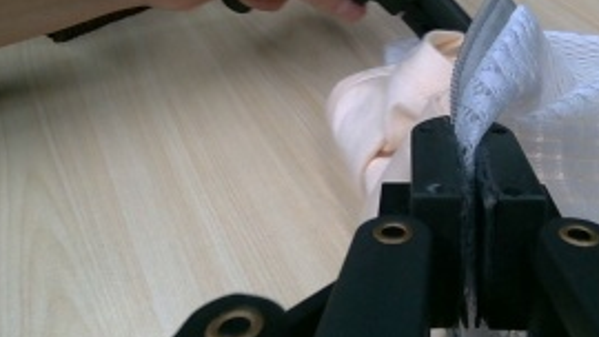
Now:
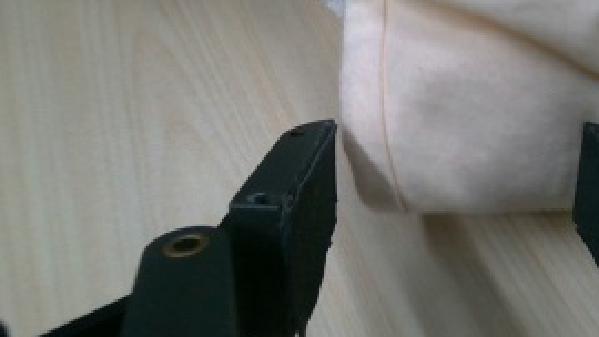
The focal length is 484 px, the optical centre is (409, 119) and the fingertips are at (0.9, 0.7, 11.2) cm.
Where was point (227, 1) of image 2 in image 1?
[108, 202]
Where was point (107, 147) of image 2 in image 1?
[1, 322]
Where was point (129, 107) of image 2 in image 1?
[23, 288]
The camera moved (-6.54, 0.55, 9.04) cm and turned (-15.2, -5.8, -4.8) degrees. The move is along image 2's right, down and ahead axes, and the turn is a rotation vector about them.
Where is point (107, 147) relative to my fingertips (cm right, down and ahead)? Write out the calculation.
Match in image 1: (1, 322)
Lens distortion: small, but the parallax is too slight for a reliable depth
Depth ≈ 15.7 cm
Right of the camera = (x - centre x) × depth / focal length = (107 - 409) × 15.7 / 484 = -9.8 cm
Down from the camera = (y - centre y) × depth / focal length = (147 - 119) × 15.7 / 484 = 0.9 cm
Offset = (right, down, depth) - fingertips = (-9.8, 0.9, 15.7) - (0.9, 0.7, 11.2) = (-10.7, 0.2, 4.5) cm
Between the fingers? no
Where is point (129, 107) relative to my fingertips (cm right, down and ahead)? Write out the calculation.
Match in image 1: (23, 288)
Lens distortion: small, but the parallax is too slight for a reliable depth
Depth ≈ 16.3 cm
Right of the camera = (x - centre x) × depth / focal length = (129 - 409) × 16.3 / 484 = -9.4 cm
Down from the camera = (y - centre y) × depth / focal length = (107 - 119) × 16.3 / 484 = -0.4 cm
Offset = (right, down, depth) - fingertips = (-9.4, -0.4, 16.3) - (0.9, 0.7, 11.2) = (-10.3, -1.1, 5.1) cm
Between the fingers? no
